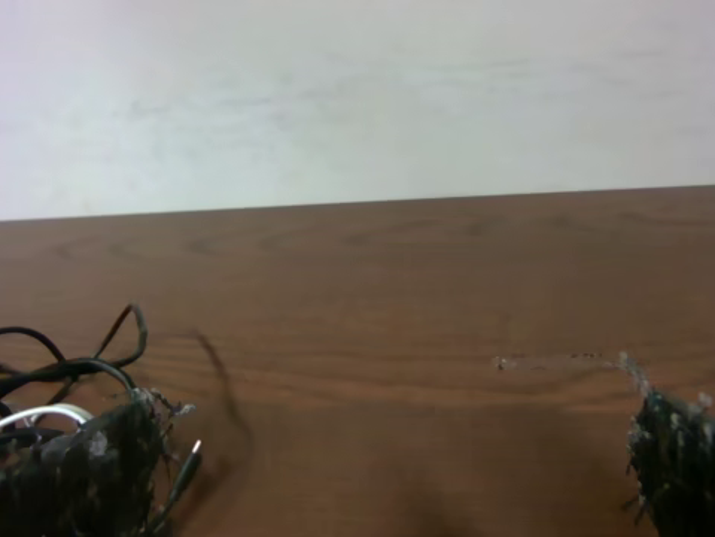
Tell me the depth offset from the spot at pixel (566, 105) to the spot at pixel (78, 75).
9.6 cm.
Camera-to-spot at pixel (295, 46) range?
55.7 cm.
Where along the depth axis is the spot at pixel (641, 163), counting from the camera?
54.5 cm.
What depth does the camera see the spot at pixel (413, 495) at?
26.9 cm.
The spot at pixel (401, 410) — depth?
32.4 cm.
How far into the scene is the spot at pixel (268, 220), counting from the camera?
62.9 cm.
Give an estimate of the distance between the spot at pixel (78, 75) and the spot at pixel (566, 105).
60.1 cm.
